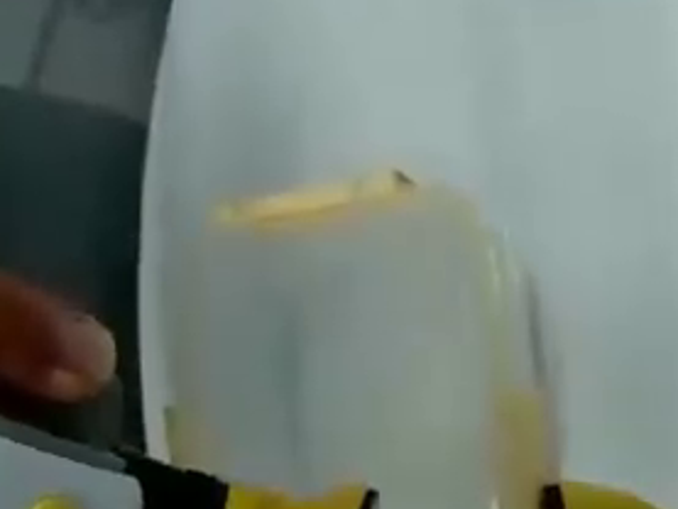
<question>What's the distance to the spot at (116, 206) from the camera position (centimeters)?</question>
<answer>The spot at (116, 206) sits about 30.0 centimeters away.</answer>
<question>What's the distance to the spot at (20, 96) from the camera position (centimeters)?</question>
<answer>The spot at (20, 96) sits about 26.1 centimeters away.</answer>
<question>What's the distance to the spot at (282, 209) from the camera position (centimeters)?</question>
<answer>The spot at (282, 209) sits about 23.6 centimeters away.</answer>
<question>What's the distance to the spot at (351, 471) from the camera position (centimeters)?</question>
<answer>The spot at (351, 471) sits about 20.2 centimeters away.</answer>
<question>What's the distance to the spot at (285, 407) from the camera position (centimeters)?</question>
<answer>The spot at (285, 407) sits about 22.1 centimeters away.</answer>
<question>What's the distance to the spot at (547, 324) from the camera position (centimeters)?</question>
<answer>The spot at (547, 324) sits about 18.1 centimeters away.</answer>
